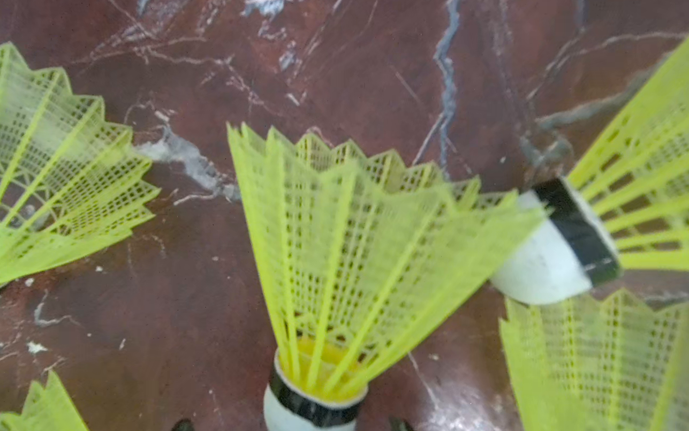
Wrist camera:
Q: In this picture, how far from the camera is the spot at pixel <507, 403> in cm?
A: ~11.1 centimetres
Q: Find the depth of the spot at pixel <63, 158>. Give it in cm.
A: ~11.1 centimetres
Q: I'm checking: the spot at pixel <251, 391> further than 8 centimetres from the camera? (yes/no)
A: Yes
Q: Depth estimate for the spot at pixel <73, 75>, please. Give it in cm.
A: ~11.6 centimetres
Q: If you stretched a string from the spot at pixel <507, 403> straight to the spot at pixel <507, 189>, how long would it be in cm?
A: ~5.8 centimetres
Q: What is the Euclidean distance between the spot at pixel <452, 42> and the spot at pixel <73, 75> in cm?
A: ~12.7 centimetres
